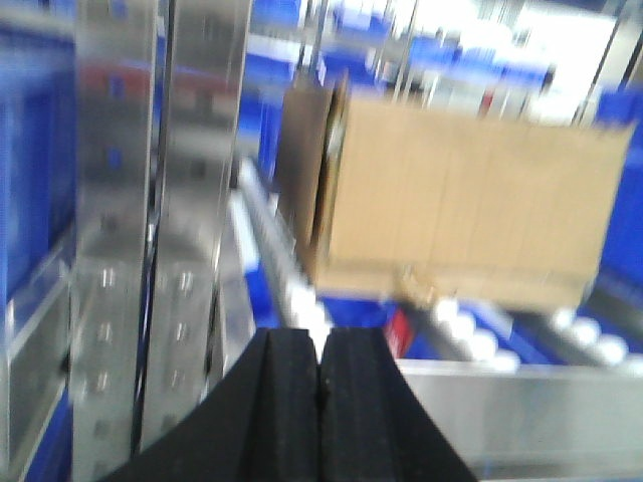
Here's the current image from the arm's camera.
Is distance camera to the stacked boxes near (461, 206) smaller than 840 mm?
yes

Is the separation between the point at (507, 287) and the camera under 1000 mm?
yes

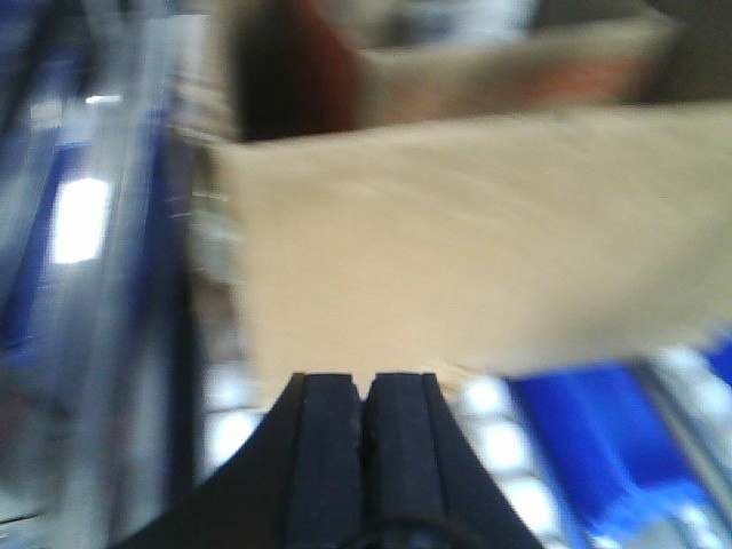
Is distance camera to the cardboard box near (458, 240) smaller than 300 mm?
yes

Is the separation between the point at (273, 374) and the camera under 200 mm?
no

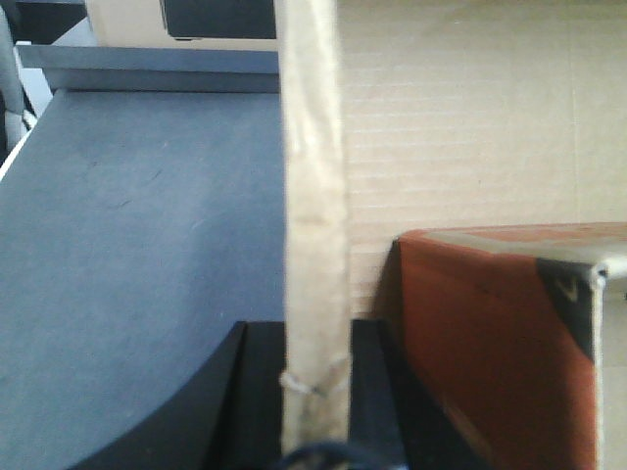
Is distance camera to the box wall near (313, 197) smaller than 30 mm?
no

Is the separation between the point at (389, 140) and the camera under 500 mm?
yes

